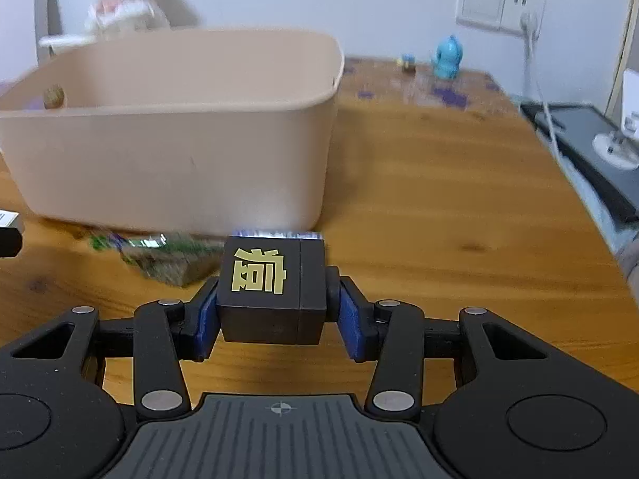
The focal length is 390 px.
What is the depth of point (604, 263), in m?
0.247
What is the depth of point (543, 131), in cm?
52.2
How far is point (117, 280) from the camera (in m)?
0.256
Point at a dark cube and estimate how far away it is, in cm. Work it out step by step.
Position in the image: (272, 283)
Edges: (217, 289), (326, 292)
Size in the image = √((326 - 217)² + (292 - 289)²) = 109 px
Actual size ≈ 3.4 cm
Distance from the camera = focal length × actual size / size in the image = 390 × 3.4 / 109 = 12.2 cm
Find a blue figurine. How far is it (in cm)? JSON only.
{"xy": [450, 51], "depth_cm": 53.3}
